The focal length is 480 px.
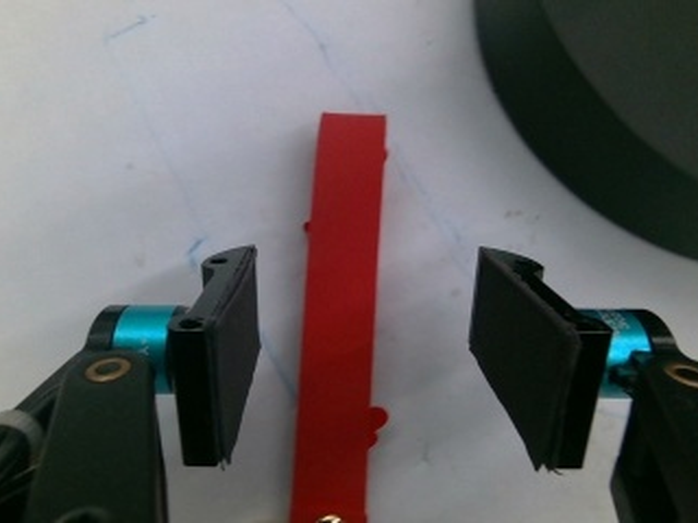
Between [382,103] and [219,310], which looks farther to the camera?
[382,103]

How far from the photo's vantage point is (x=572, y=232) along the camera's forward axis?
0.126m

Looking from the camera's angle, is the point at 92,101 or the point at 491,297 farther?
the point at 92,101

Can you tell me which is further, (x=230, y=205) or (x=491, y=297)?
(x=230, y=205)

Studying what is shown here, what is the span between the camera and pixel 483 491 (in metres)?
0.111

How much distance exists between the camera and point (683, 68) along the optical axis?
5.32 inches

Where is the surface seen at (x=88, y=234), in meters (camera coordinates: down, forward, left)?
(-0.007, 0.117, 0.066)

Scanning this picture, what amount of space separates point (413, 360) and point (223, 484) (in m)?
0.053

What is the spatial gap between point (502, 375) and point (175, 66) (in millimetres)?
114

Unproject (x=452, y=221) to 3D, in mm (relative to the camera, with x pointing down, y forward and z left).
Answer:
(-10, 124, -27)

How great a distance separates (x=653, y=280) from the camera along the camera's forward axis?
124 millimetres

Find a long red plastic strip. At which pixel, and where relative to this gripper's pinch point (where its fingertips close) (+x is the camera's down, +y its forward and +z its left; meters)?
(339,327), offset (0.007, -0.008, 0.005)

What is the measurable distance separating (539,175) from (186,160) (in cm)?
9.4

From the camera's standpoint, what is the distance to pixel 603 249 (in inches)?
4.93

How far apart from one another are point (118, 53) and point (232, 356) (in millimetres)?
100

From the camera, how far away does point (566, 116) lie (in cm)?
11.2

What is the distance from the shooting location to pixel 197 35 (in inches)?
5.13

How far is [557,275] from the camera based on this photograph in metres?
0.123
